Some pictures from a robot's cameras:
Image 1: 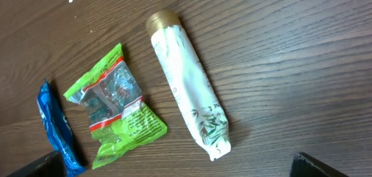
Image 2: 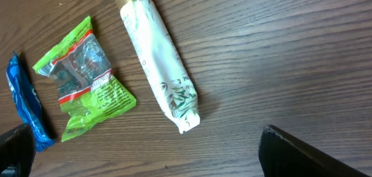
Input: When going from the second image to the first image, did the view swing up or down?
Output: up
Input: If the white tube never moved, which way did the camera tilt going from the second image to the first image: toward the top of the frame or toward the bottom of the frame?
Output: toward the top of the frame
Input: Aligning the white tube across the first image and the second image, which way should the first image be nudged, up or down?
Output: up
